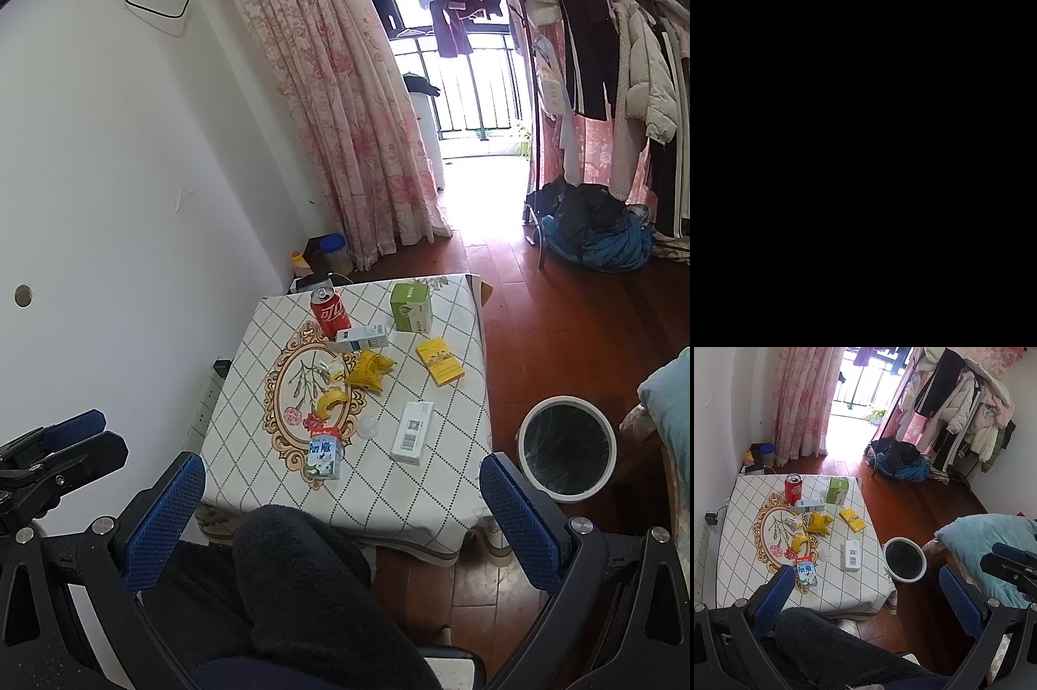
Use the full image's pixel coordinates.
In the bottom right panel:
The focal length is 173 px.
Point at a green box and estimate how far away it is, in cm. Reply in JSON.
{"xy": [837, 491], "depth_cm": 62.5}
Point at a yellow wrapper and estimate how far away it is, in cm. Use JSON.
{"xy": [818, 522], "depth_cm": 53.5}
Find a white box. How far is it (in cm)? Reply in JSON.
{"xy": [852, 555], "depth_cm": 52.3}
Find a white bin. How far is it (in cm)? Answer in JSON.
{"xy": [904, 563], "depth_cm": 94.5}
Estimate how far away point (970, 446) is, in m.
1.469
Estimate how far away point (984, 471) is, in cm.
154.1
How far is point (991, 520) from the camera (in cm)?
73.8
